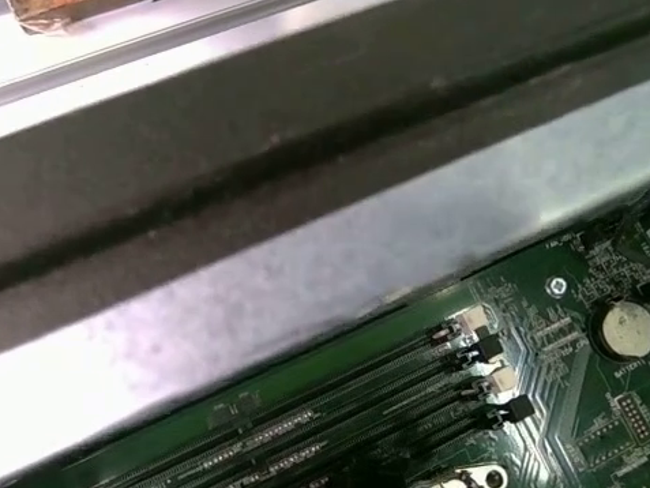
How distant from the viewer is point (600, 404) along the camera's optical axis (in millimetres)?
181

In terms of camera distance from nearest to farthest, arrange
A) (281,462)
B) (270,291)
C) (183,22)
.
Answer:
(270,291), (281,462), (183,22)

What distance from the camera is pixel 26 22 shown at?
22.2 cm

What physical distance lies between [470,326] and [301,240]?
0.15 meters

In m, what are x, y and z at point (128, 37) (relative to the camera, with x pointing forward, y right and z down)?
(0.230, -0.081, -0.086)

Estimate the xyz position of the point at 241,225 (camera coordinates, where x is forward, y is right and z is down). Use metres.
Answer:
(0.033, -0.005, -0.001)

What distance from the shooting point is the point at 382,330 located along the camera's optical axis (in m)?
0.18

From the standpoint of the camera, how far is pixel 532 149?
36 mm

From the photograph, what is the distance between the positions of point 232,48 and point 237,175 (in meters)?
0.22

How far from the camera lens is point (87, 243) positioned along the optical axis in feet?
0.10

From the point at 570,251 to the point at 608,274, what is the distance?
16 millimetres

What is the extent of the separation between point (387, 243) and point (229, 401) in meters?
0.15

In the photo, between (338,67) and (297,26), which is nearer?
(338,67)

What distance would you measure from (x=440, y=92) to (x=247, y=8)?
225 mm

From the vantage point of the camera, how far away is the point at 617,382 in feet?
0.60

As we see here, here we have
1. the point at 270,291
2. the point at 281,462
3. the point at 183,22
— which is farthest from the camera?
the point at 183,22

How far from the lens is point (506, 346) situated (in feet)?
0.60

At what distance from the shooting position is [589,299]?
191mm

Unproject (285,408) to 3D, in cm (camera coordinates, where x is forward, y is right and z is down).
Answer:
(17.3, -1.3, 5.3)

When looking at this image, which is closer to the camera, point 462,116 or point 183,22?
point 462,116

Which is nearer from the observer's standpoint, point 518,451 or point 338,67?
point 338,67

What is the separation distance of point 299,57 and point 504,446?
172 mm

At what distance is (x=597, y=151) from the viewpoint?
1.44 inches
